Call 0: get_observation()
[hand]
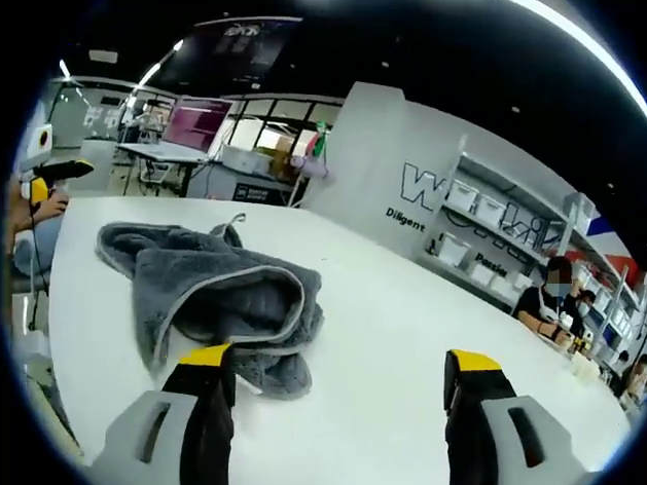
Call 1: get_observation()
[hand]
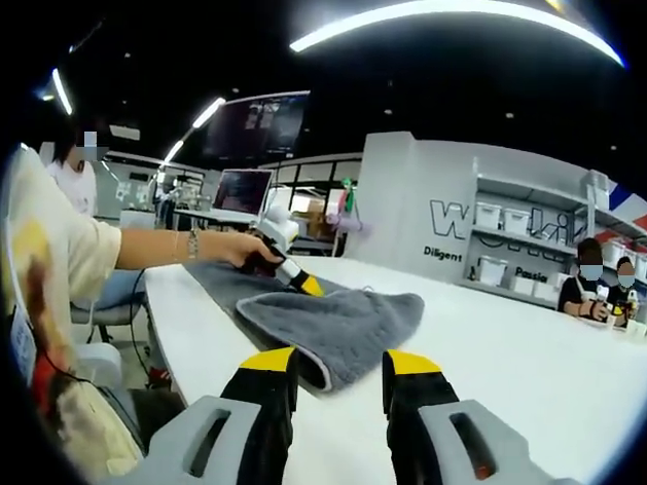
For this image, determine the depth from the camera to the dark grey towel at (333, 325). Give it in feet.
about 0.9 ft

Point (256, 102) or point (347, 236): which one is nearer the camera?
point (256, 102)

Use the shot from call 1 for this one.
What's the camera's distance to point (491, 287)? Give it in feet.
about 5.4 ft

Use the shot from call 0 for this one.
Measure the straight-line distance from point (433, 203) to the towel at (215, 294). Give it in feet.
about 9.0 ft

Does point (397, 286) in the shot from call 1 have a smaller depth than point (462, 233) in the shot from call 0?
yes

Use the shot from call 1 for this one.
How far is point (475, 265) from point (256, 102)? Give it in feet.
about 9.0 ft

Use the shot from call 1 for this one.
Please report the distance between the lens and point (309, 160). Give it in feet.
about 16.0 ft

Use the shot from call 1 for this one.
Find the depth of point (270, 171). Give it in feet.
about 3.1 ft

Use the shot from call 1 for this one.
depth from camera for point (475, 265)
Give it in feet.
about 7.2 ft

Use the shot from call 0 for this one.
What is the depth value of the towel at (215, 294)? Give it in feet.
about 0.6 ft

